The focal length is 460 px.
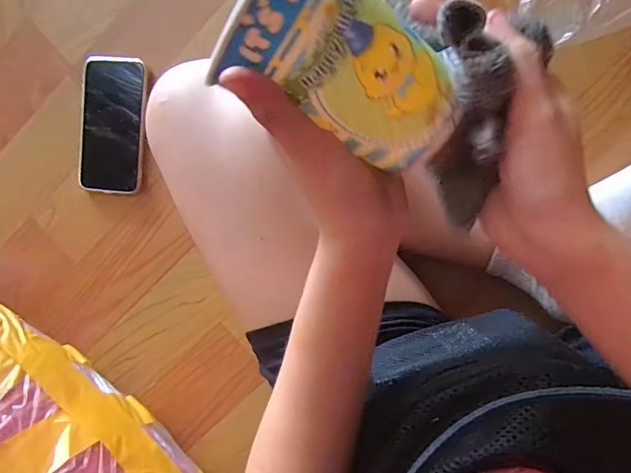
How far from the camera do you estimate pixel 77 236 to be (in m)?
0.524

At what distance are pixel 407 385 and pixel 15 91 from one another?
0.544 m

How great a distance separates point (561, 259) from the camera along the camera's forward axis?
0.770 feet

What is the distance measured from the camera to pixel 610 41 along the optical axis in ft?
1.525

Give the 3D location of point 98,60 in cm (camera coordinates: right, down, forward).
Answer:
(-24.5, -19.9, 50.0)

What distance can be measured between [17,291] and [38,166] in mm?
163

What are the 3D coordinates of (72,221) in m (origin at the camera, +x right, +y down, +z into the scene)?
(-0.287, -0.018, 0.521)

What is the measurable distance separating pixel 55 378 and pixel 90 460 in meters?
0.088

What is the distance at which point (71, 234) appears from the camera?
52.6 centimetres

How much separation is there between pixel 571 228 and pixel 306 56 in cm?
14.8

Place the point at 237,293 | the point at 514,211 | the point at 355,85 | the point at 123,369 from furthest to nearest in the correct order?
1. the point at 123,369
2. the point at 237,293
3. the point at 514,211
4. the point at 355,85

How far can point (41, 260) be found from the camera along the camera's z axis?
53.5 centimetres

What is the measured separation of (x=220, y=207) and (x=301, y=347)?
0.504ft

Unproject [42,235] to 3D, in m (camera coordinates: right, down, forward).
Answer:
(-0.327, -0.001, 0.527)

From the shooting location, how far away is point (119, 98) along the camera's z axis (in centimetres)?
48.7

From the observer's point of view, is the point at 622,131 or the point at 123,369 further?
the point at 123,369

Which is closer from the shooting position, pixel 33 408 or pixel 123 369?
pixel 33 408

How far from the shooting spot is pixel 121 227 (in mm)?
520

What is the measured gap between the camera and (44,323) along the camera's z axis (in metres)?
0.547

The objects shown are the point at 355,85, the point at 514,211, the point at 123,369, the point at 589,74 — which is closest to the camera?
the point at 355,85

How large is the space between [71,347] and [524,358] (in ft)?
1.523

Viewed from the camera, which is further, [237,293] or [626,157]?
[626,157]

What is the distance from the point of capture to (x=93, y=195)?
1.692ft
